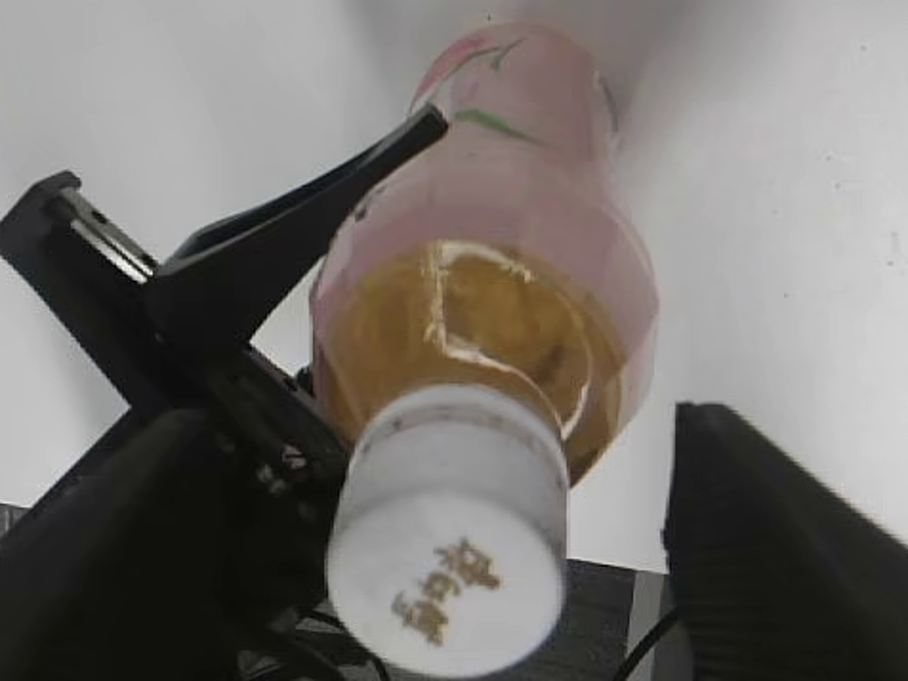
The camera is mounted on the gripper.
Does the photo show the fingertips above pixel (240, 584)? Yes.
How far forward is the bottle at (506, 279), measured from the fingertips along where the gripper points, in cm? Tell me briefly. Estimated 3.4 cm.
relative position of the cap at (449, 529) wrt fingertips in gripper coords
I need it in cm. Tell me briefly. 0.1 cm to the right, 0.3 cm down and 0.6 cm back from the fingertips.
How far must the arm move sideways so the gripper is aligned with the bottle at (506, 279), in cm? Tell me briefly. Probably 1.1 cm to the right.
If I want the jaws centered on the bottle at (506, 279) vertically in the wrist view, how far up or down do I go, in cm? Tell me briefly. Shift 1.3 cm up to line up.
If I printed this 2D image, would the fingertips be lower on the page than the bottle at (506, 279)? Yes.
